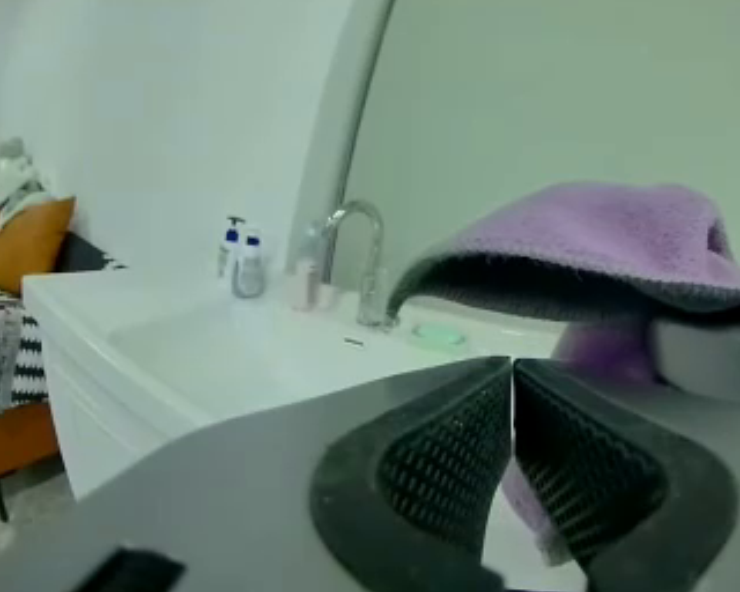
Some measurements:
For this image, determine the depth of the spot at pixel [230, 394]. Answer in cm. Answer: Approximately 58.2 centimeters.
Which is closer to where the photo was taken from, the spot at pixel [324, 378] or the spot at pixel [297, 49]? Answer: The spot at pixel [324, 378].
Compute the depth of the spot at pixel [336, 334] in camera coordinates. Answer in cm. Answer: Approximately 75.7 centimeters.
